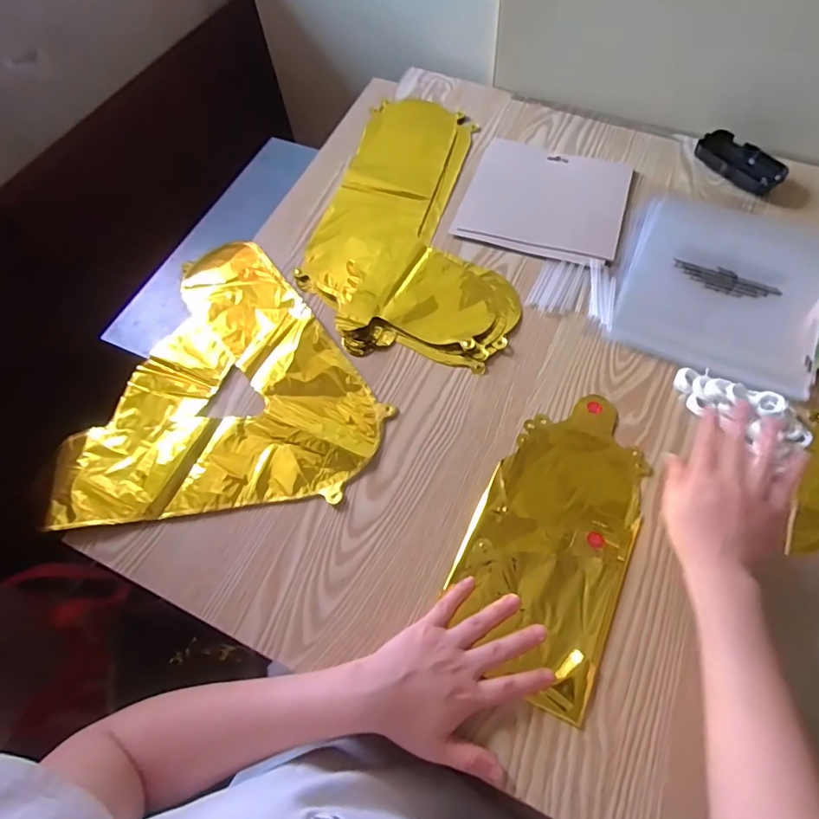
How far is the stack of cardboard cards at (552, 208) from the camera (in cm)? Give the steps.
Edge pixels: (468, 185), (623, 217)
True size ≈ 20.0 cm
Size in pixels = √((623 − 468)² + (217 − 185)²) = 158 px
Focal length ≈ 520 px
Depth = focal length × true size ÷ size in pixels = 520 × 20.0 ÷ 158 = 65.8 cm
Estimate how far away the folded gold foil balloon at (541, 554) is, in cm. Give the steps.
Edge pixels: (590, 395), (507, 674)
True size ≈ 27.2 cm
Size in pixels = √((590 − 507)² + (674 − 395)²) = 291 px
Depth = focal length × true size ÷ size in pixels = 520 × 27.2 ÷ 291 = 48.6 cm
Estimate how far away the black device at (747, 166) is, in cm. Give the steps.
Edge pixels: (700, 138), (776, 186)
True size ≈ 11.3 cm
Size in pixels = √((776 − 700)² + (186 − 138)²) = 90 px
Depth = focal length × true size ÷ size in pixels = 520 × 11.3 ÷ 90 = 65.3 cm
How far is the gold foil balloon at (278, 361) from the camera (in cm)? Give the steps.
Edge pixels: (62, 445), (379, 443)
True size ≈ 35.0 cm
Size in pixels = √((379 − 62)² + (445 − 443)²) = 317 px
Depth = focal length × true size ÷ size in pixels = 520 × 35.0 ÷ 317 = 57.4 cm
